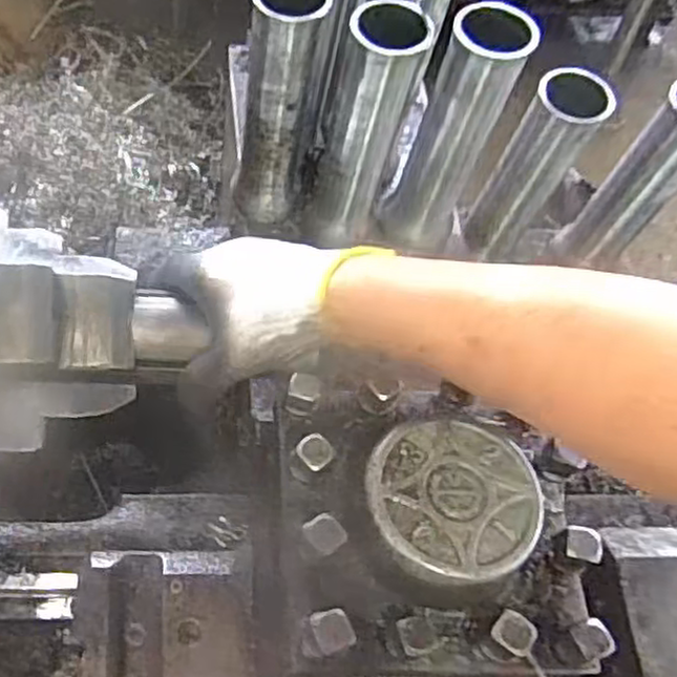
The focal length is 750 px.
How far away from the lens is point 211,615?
517 mm

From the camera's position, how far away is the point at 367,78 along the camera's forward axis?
19.71 inches

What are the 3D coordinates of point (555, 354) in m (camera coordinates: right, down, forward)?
(0.082, 0.008, 0.320)

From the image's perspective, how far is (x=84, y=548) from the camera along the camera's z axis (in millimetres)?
553

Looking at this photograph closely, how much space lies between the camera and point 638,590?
493 mm

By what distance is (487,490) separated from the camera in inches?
14.67

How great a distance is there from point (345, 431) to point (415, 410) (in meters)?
0.045

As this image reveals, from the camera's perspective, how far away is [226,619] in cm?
51.7

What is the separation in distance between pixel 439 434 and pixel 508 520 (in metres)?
0.050

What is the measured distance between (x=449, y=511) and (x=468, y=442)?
0.038 metres

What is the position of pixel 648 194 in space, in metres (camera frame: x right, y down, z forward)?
(0.230, -0.109, 0.643)

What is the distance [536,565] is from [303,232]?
1.093ft

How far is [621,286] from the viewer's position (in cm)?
32.5

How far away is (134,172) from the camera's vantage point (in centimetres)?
113.1

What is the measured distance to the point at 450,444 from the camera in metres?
0.381

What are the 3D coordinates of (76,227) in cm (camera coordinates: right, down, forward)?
(-38.8, -16.2, 104.8)
